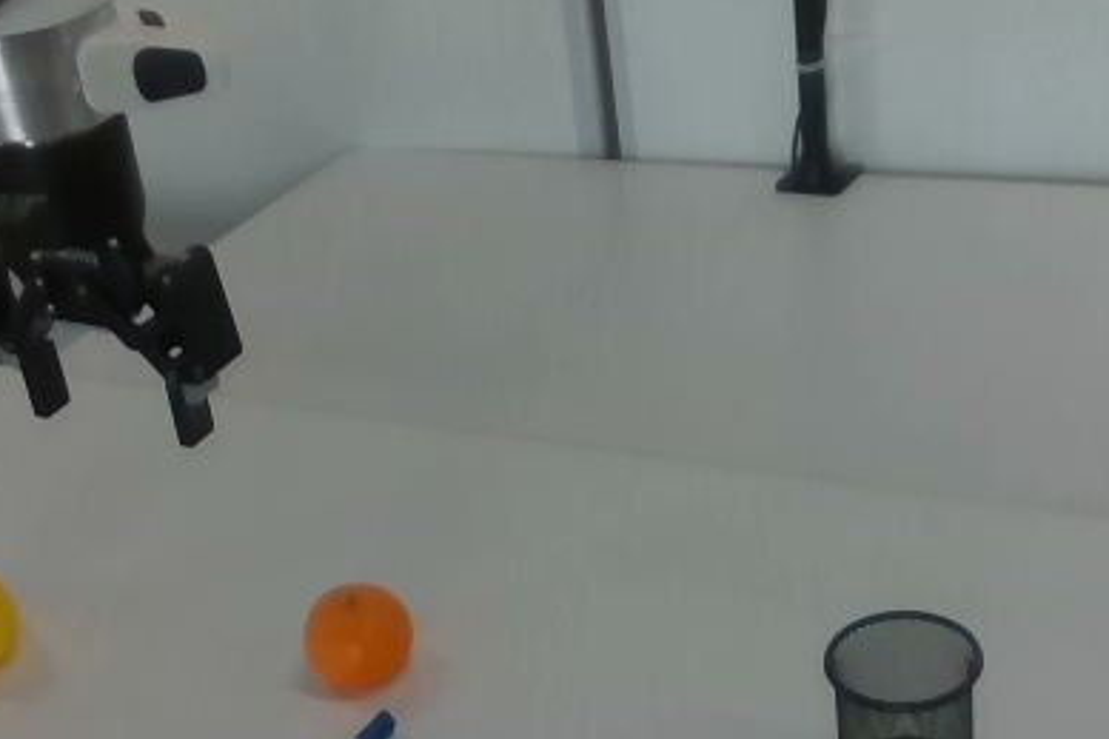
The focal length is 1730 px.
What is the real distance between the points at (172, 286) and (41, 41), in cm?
12.4
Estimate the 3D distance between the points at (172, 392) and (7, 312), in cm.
11.3
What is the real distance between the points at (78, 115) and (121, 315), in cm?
10.3
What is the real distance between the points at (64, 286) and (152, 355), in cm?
5.5
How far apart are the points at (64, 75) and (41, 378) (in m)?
0.193
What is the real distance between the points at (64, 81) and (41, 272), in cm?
11.3
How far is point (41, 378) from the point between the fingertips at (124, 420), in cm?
4.9
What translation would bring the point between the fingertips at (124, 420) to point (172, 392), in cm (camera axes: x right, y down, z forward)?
3.5, -1.1, -4.4
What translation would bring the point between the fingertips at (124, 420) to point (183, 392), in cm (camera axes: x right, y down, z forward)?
4.0, -1.1, -4.2
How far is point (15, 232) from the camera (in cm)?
80.0
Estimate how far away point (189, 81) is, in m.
0.789
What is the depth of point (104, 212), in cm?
80.4
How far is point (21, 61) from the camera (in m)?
0.747
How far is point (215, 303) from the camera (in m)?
0.834
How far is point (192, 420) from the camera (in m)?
0.867
